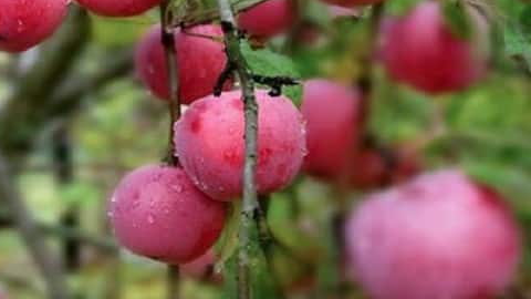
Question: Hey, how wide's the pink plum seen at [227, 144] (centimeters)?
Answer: Around 4.8 cm, I'd say.

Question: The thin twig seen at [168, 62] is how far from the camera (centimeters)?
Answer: 69.9 cm, roughly.

